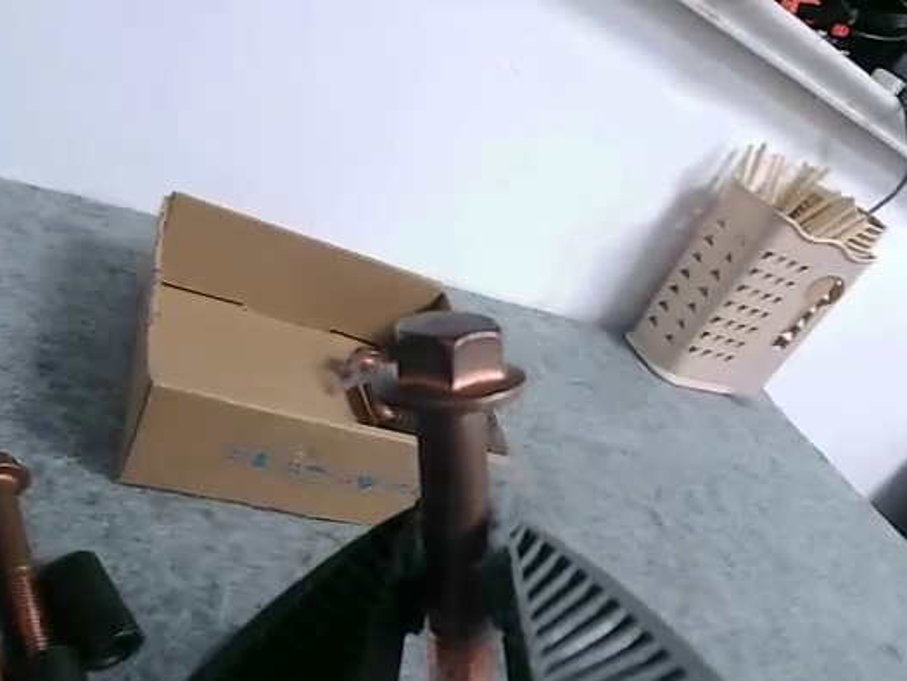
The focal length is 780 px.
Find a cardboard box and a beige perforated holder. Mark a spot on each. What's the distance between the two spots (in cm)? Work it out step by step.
Cardboard box: pixel (242, 415), depth: about 27.6 cm
Beige perforated holder: pixel (752, 284), depth: about 55.0 cm
Gap across the image: about 28.9 cm
Depth gap = 55.0 - 27.6 = 27.4 cm
Straight-line distance = sqrt(gap across the image^2 + depth gap^2) = sqrt(28.9^2 + 27.4^2) = 39.8 cm
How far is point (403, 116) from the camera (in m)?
0.46
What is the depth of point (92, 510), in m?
0.27
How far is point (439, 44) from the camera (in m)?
0.44
